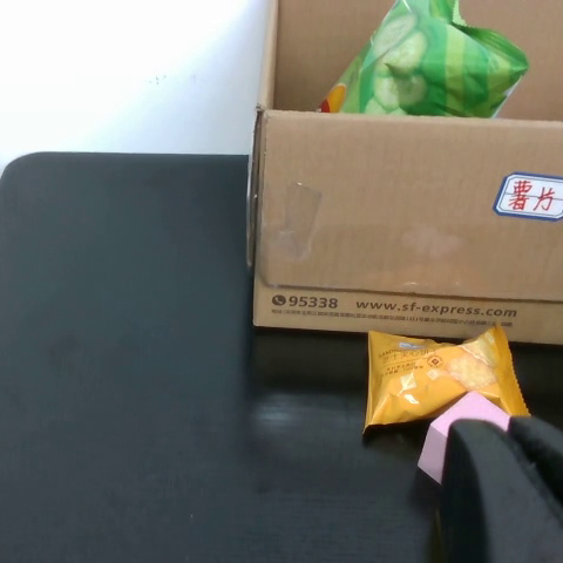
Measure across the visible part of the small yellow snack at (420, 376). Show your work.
Real size ≈ 8.3 cm
Edge pixels: (368, 382), (512, 366)
Apparent size = √((512 − 368)² + (382 − 366)²) = 145 px
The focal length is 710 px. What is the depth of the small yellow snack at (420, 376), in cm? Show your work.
Depth = focal length × real size / apparent size = 710 × 8.3 / 145 = 40.6 cm
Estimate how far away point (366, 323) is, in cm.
45.4
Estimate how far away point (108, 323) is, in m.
0.474
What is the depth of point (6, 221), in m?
0.554
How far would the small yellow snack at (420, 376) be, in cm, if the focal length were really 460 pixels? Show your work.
Depth = focal length × real size / apparent size = 460 × 8.3 / 145 = 26.3 cm
